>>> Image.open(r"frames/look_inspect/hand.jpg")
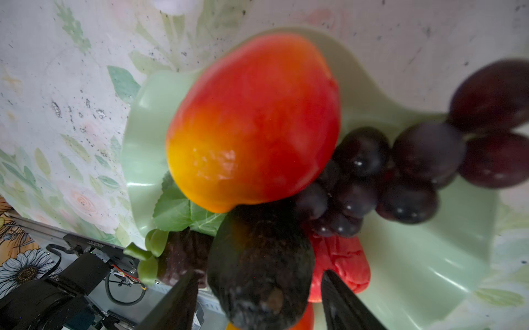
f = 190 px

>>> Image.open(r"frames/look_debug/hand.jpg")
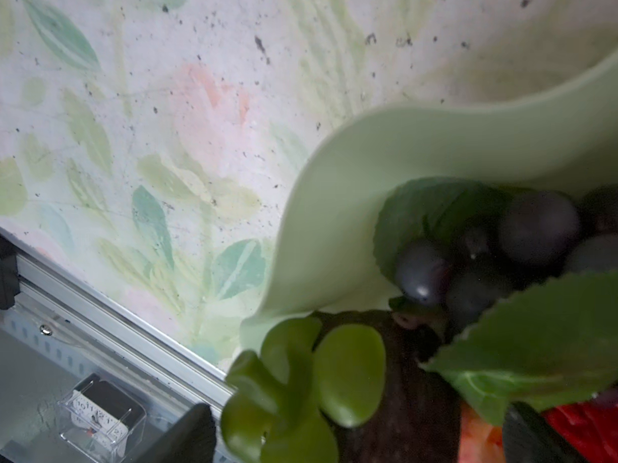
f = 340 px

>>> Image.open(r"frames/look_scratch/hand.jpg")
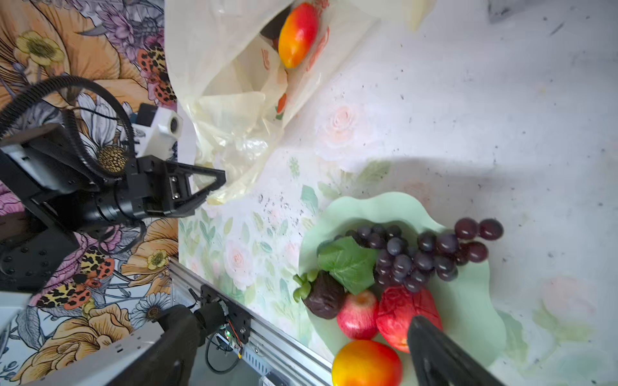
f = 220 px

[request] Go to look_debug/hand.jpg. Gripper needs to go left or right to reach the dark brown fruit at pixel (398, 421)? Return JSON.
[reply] {"value": "right"}
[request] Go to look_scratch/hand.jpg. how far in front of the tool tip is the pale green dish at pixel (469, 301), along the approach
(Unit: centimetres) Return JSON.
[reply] {"value_cm": 8.4}
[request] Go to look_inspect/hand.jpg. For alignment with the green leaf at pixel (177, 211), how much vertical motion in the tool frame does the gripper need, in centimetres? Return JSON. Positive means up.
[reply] {"up_cm": 1.4}
